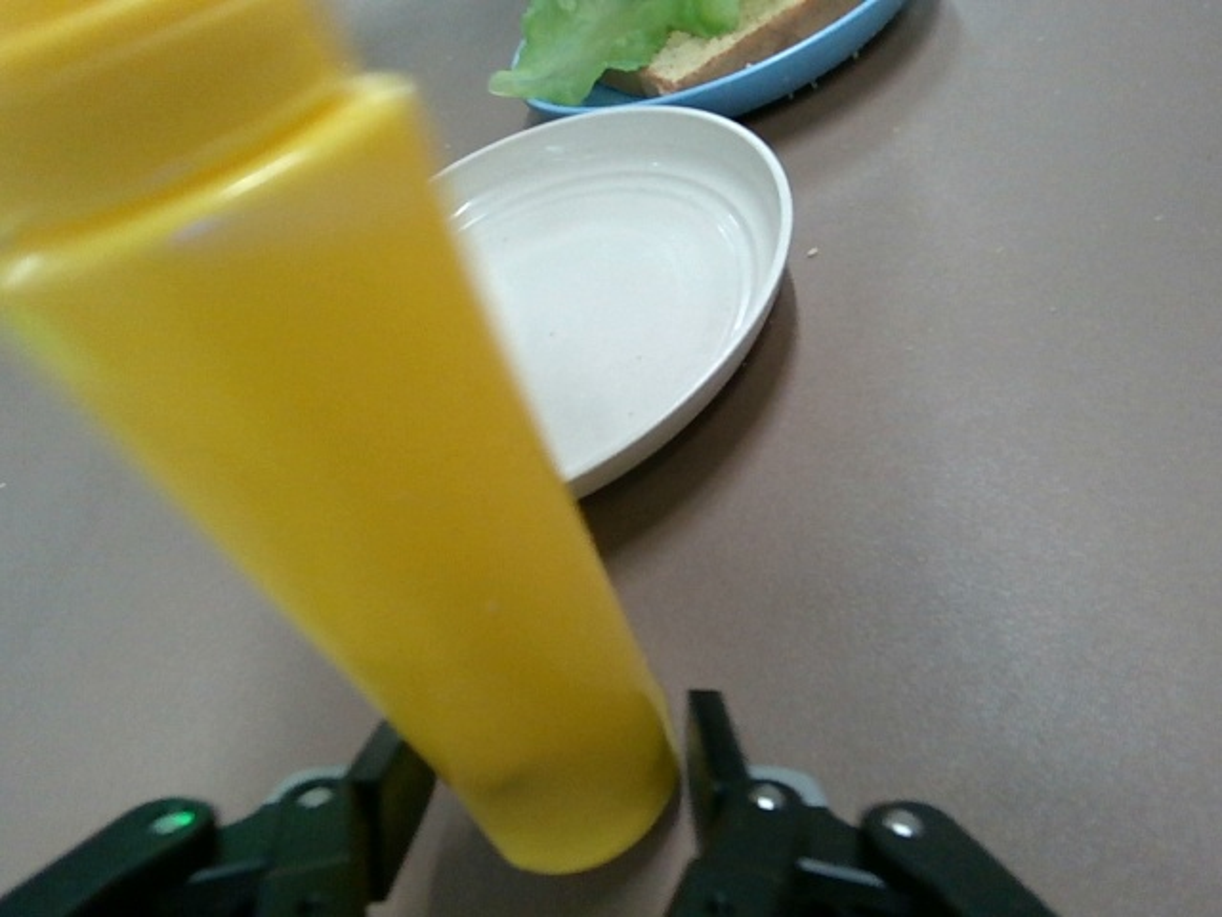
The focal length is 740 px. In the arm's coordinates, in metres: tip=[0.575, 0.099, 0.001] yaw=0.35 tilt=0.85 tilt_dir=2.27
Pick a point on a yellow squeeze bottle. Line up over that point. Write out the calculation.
Yellow squeeze bottle: at (231, 268)
Where the gripper would land: (567, 730)
Offset right in the image ~ 0.024 m (measured parallel to the ground, though from here the point appears left of the landing spot)
Offset up in the image ~ 0.001 m
Image right, in the arm's axes = (cos(yaw), sin(yaw)) = (cos(0.35), sin(0.35)) = (0.939, 0.343)
Image up, in the arm's axes = (-sin(yaw), cos(yaw)) = (-0.343, 0.939)
Move = offset right * image right + offset up * image up = 0.024 * (0.939, 0.343) + 0.001 * (-0.343, 0.939) = (0.022, 0.009) m
Target = tip + move = (0.575, 0.099) + (0.022, 0.009) = (0.597, 0.108) m
Distance to move = sqrt(0.022**2 + 0.009**2) = 0.024 m
Lined up before the move (within 0.02 m)? 0.024 >= 0.02, so no
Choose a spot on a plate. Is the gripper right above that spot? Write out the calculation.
Plate: at (625, 234)
Where the gripper would land: (567, 730)
Offset right in the image ~ 0.020 m
Offset up in the image ~ 0.172 m
Image right, in the arm's axes = (cos(yaw), sin(yaw)) = (cos(0.35), sin(0.35)) = (0.939, 0.343)
Image up, in the arm's axes = (-sin(yaw), cos(yaw)) = (-0.343, 0.939)
Move = offset right * image right + offset up * image up = 0.020 * (0.939, 0.343) + 0.172 * (-0.343, 0.939) = (-0.040, 0.168) m
Target = tip + move = (0.575, 0.099) + (-0.040, 0.168) = (0.535, 0.267) m
Distance to move = sqrt((-0.040)**2 + 0.168**2) = 0.173 m
Lined up (within 0.02 m)? 0.173 >= 0.02, so no
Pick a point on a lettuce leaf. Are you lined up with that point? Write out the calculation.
Lettuce leaf: at (575, 39)
Where the gripper would land: (567, 730)
Offset right in the image ~ 0.008 m
Offset up in the image ~ 0.302 m
Image right, in the arm's axes = (cos(yaw), sin(yaw)) = (cos(0.35), sin(0.35)) = (0.939, 0.343)
Image up, in the arm's axes = (-sin(yaw), cos(yaw)) = (-0.343, 0.939)
Move = offset right * image right + offset up * image up = 0.008 * (0.939, 0.343) + 0.302 * (-0.343, 0.939) = (-0.096, 0.286) m
Target = tip + move = (0.575, 0.099) + (-0.096, 0.286) = (0.479, 0.385) m
Distance to move = sqrt((-0.096)**2 + 0.286**2) = 0.302 m
Lined up (within 0.02 m)? 0.302 >= 0.02, so no
